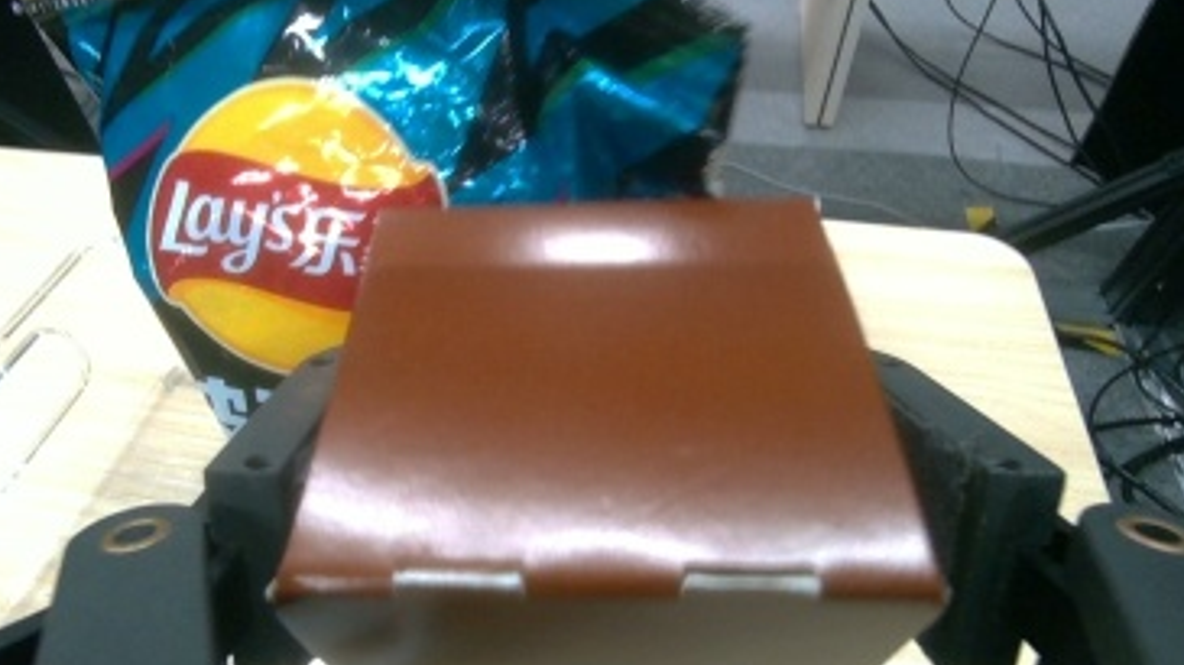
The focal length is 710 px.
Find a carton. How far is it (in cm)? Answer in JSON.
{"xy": [608, 420], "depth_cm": 5.9}
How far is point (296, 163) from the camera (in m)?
0.129
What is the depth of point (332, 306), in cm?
13.5
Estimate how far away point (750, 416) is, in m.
0.059
